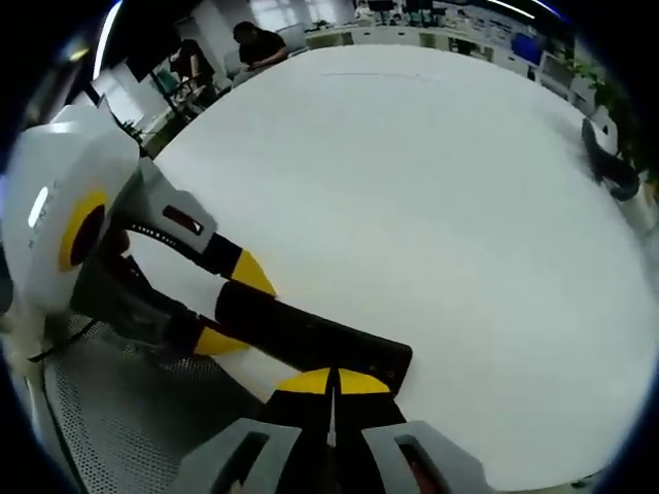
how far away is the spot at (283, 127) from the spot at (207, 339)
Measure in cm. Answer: Approximately 31.4 centimeters
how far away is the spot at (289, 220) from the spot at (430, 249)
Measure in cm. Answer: Approximately 12.8 centimeters
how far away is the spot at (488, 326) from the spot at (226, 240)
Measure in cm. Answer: Approximately 18.9 centimeters
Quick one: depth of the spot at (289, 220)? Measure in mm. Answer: Approximately 199 millimeters
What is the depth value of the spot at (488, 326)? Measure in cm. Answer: Approximately 12.3 centimeters
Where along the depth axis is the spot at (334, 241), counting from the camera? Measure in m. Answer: Approximately 0.179 meters
